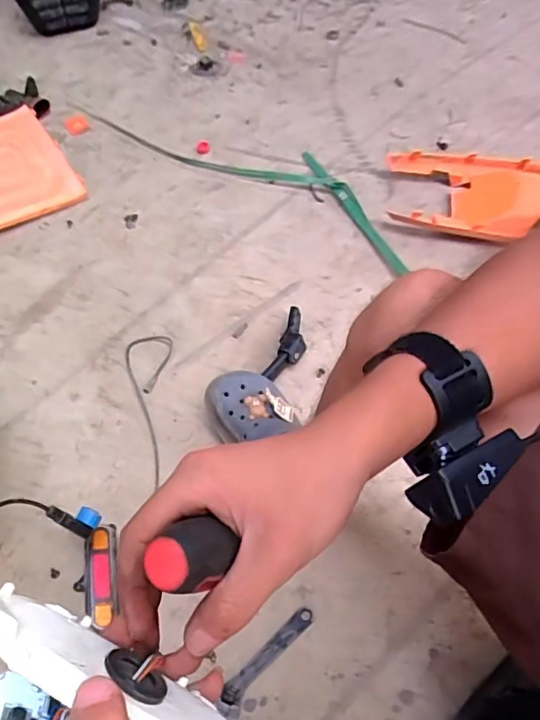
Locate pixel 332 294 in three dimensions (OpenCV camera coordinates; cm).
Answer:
(11.5, -11.8, 105.0)

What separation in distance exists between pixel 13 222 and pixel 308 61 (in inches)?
39.04

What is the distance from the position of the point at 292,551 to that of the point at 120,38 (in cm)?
186.0

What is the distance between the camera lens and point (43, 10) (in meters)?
1.68

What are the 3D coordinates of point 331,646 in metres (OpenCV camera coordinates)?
(0.080, 0.372, 0.640)

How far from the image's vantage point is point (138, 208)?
1.20m

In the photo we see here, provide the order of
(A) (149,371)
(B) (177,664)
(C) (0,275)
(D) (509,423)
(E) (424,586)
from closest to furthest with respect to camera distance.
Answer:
(B) (177,664)
(D) (509,423)
(E) (424,586)
(A) (149,371)
(C) (0,275)

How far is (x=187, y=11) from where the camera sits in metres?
1.79

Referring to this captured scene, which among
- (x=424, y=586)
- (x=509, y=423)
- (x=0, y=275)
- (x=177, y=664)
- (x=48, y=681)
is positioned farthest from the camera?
(x=0, y=275)

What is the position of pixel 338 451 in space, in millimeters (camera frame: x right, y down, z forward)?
(31, 44, 243)

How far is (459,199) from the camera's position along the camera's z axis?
1.24 m

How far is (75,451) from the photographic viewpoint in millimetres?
810

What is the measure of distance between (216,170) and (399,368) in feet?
3.52

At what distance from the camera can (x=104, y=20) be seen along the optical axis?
1.74m

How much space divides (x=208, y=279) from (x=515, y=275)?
2.605 feet

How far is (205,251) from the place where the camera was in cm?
111.8

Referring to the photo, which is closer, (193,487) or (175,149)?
(193,487)

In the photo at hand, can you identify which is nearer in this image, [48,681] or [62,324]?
[48,681]

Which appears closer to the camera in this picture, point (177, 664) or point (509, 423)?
point (177, 664)

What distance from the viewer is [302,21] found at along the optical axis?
5.865 ft

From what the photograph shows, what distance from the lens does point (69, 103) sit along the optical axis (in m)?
1.44

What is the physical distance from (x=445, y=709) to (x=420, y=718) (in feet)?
0.13

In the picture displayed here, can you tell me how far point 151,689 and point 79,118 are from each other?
1486 mm
